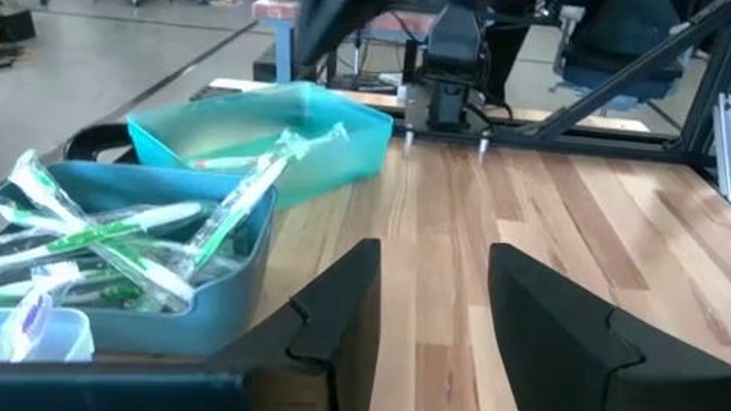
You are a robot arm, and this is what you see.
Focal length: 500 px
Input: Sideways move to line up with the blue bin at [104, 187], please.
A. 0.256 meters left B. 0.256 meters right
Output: A
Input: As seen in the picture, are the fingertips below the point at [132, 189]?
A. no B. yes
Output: B
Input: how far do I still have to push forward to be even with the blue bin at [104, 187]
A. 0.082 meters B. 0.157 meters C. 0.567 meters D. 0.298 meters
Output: D
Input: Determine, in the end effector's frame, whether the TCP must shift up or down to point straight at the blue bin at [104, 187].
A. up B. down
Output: B
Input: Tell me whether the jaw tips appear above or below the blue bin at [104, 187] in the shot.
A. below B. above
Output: A
